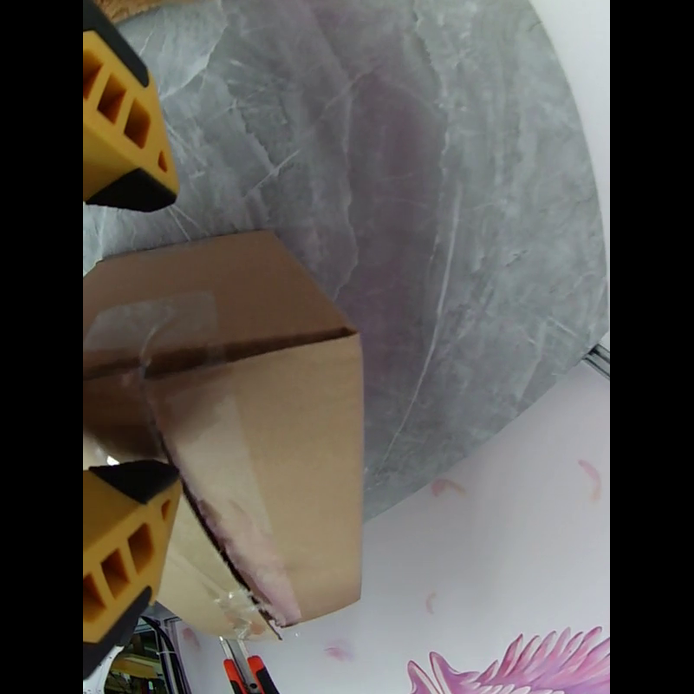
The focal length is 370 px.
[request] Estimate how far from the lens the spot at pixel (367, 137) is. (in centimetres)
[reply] 23.6
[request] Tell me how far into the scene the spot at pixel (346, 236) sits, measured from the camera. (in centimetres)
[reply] 27.0
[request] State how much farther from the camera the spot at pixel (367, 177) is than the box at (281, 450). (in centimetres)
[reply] 13.3
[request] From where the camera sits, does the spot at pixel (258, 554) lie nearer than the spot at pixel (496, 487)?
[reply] Yes.
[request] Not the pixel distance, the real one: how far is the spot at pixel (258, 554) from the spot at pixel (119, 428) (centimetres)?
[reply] 9.1
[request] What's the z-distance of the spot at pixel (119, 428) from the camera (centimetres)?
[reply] 9.4
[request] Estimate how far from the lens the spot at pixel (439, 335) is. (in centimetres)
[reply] 34.8
